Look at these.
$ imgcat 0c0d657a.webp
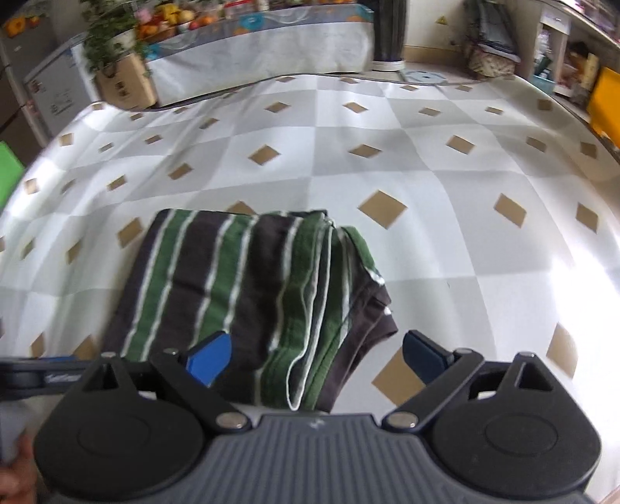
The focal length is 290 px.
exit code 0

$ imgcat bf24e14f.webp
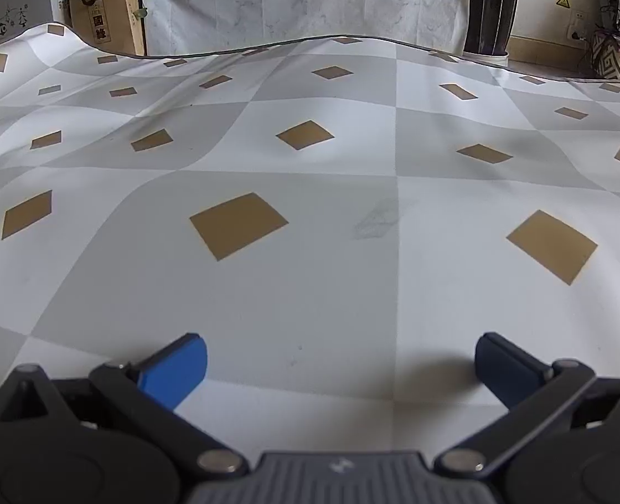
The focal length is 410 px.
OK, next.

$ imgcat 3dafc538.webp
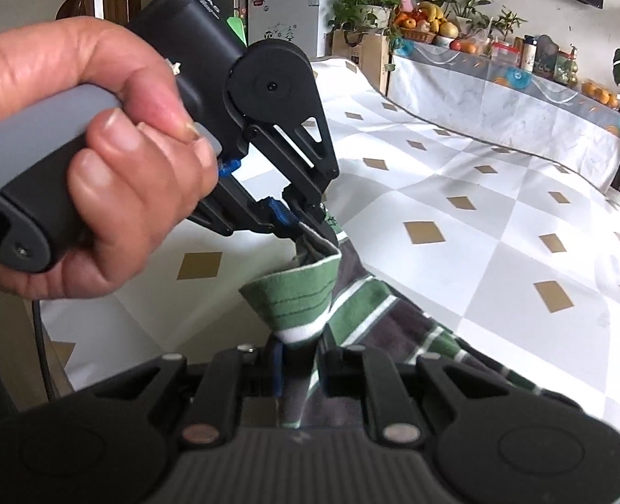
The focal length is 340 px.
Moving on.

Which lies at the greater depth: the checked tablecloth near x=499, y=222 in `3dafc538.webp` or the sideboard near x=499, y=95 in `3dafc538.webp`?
The sideboard
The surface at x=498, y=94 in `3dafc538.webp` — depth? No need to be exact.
1279 mm
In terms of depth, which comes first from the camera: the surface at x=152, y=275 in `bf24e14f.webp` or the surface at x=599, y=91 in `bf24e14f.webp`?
The surface at x=152, y=275 in `bf24e14f.webp`
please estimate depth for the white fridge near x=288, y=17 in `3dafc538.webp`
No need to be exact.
1520 mm
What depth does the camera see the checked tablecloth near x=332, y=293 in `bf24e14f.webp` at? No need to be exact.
179 mm
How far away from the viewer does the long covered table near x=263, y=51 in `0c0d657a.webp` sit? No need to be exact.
1182 mm
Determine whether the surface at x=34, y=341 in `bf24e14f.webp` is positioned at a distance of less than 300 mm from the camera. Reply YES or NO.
YES
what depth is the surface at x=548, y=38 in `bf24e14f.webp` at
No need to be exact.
1481 mm
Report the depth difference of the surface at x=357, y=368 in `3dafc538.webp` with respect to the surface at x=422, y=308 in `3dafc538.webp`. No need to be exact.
-195 mm
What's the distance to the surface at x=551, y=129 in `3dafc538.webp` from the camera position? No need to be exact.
1193 mm
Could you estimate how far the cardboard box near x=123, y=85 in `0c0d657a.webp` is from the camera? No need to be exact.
1089 mm
